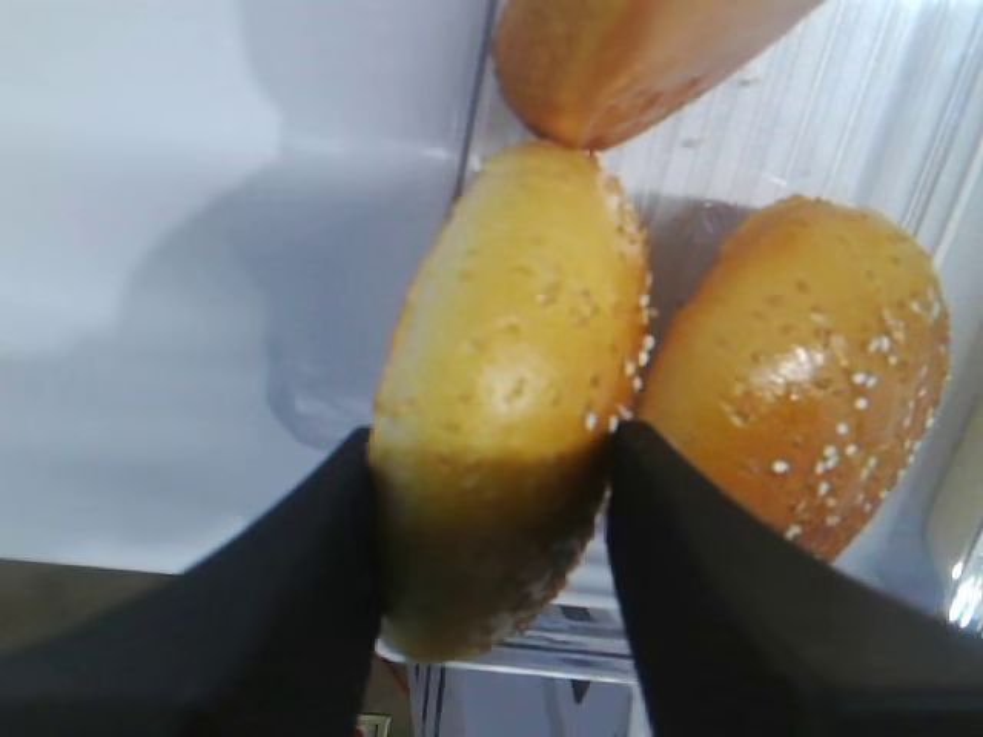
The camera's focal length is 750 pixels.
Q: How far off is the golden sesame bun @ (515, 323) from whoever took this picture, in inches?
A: 3.8 in
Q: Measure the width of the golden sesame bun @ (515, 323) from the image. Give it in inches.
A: 1.3 in
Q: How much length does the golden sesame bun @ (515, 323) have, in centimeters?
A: 8.1 cm
